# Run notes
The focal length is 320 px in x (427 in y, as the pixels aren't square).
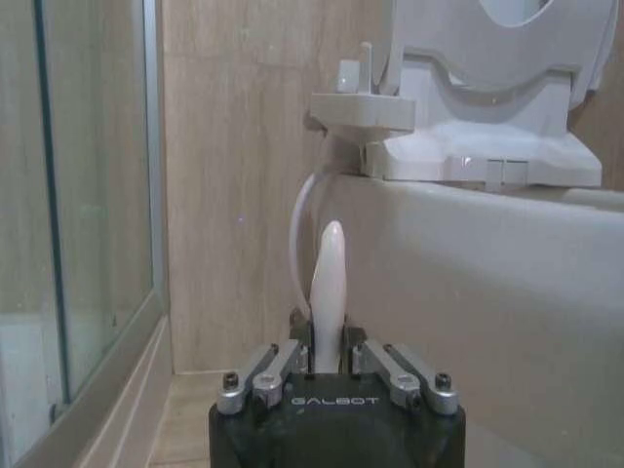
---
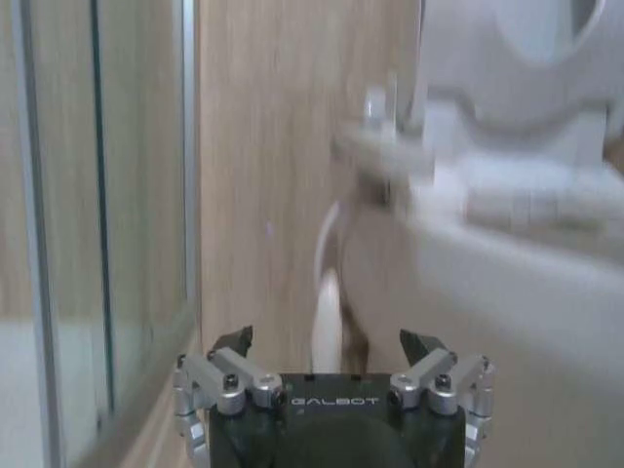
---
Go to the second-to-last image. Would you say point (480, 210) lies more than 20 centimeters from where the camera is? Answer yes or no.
yes
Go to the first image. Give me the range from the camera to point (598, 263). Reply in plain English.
Point (598, 263) sits about 24 centimeters away.
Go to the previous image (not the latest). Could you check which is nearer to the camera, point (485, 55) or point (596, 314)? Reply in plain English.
Going with point (596, 314).
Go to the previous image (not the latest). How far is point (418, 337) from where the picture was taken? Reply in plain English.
Its depth is about 39 centimeters.
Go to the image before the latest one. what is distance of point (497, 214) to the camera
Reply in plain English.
Somewhere near 30 centimeters.
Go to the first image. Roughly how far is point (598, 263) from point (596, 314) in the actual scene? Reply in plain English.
I get 3 centimeters.
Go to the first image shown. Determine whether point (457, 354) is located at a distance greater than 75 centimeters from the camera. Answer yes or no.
no
